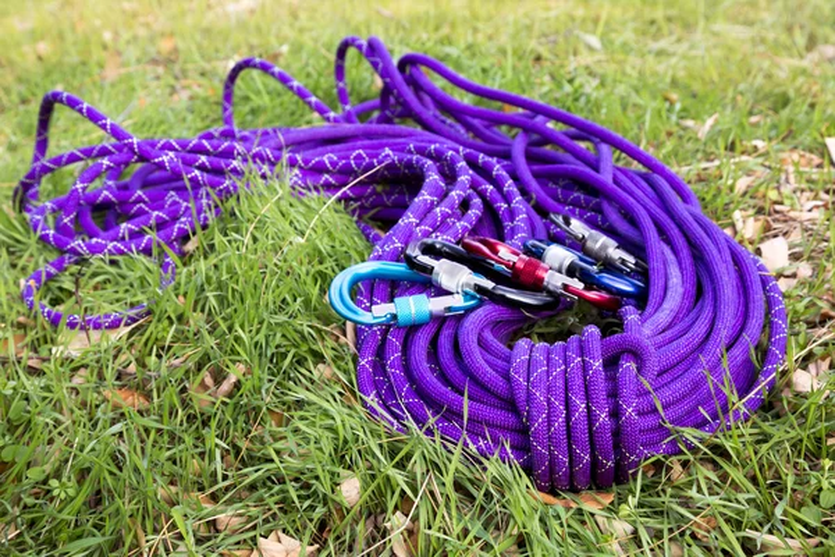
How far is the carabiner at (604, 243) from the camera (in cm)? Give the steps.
Endpoints: (549, 214), (645, 274)
True size ≈ 8.0 cm
Apparent size = √((645 - 549)² + (274 - 214)²) = 113 px
Focal length ≈ 850 px
Distance = focal length × true size / apparent size = 850 × 8.0 / 113 = 60.2 cm
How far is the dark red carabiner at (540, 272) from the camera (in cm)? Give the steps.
Endpoints: (462, 239), (610, 310)
True size ≈ 11.0 cm
Apparent size = √((610 - 462)² + (310 - 239)²) = 164 px
Distance = focal length × true size / apparent size = 850 × 11.0 / 164 = 57.0 cm
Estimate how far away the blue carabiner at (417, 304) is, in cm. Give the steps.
Endpoints: (328, 293), (481, 297)
True size ≈ 10.1 cm
Apparent size = √((481 - 328)² + (297 - 293)²) = 153 px
Distance = focal length × true size / apparent size = 850 × 10.1 / 153 = 56.1 cm
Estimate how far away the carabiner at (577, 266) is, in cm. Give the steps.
Endpoints: (524, 243), (646, 295)
True size ≈ 9.2 cm
Apparent size = √((646 - 524)² + (295 - 243)²) = 133 px
Distance = focal length × true size / apparent size = 850 × 9.2 / 133 = 58.8 cm
